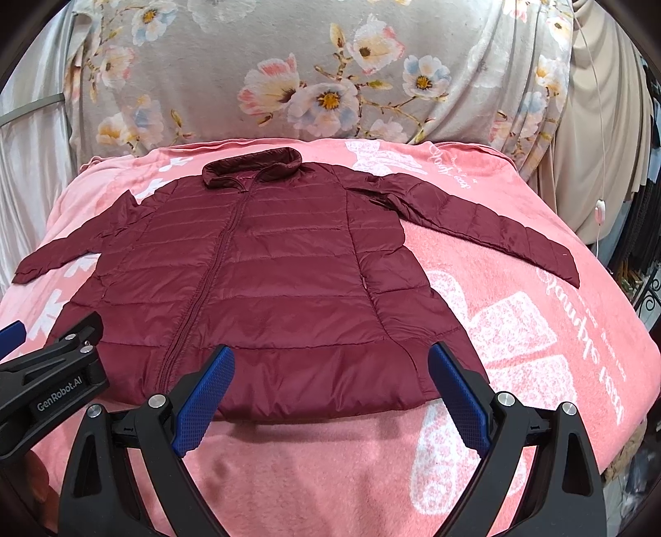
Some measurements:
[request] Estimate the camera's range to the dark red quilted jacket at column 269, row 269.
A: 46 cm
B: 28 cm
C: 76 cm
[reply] B
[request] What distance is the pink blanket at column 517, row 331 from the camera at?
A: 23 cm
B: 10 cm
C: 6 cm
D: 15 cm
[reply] A
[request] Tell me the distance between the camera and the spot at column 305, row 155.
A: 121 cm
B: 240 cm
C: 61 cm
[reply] C
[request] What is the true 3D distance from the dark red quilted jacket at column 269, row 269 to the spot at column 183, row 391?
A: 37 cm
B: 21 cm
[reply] B
